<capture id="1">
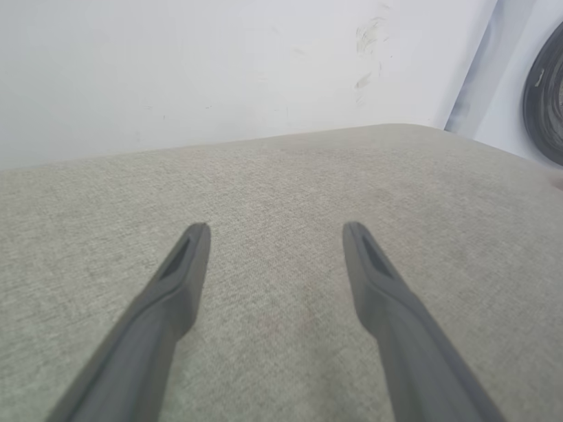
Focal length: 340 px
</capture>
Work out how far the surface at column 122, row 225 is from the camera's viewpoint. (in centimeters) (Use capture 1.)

Roughly 17.6 centimetres.

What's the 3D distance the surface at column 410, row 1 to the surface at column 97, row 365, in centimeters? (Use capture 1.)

83.2 centimetres or so.

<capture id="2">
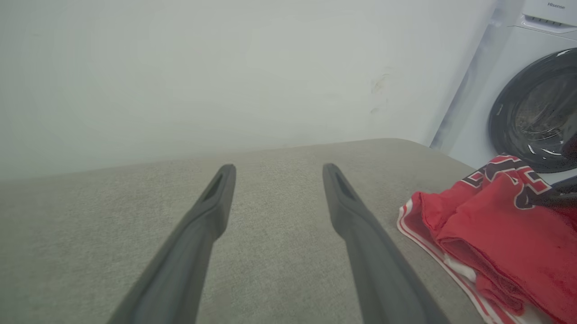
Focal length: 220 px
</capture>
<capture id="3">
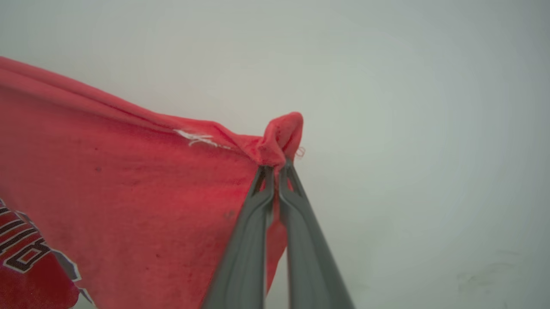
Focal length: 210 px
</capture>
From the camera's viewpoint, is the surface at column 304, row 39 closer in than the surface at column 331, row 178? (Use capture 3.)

yes

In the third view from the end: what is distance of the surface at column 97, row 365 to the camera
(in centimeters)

Somewhere near 6.3 centimetres.

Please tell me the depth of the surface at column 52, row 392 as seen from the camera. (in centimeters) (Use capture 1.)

The depth is 9.9 centimetres.

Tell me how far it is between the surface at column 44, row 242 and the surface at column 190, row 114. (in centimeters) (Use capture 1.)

Best guess: 37.9 centimetres.

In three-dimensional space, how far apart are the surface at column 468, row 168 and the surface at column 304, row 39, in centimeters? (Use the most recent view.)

My estimate is 26.9 centimetres.

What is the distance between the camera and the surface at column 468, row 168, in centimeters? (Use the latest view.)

Its depth is about 26.8 centimetres.

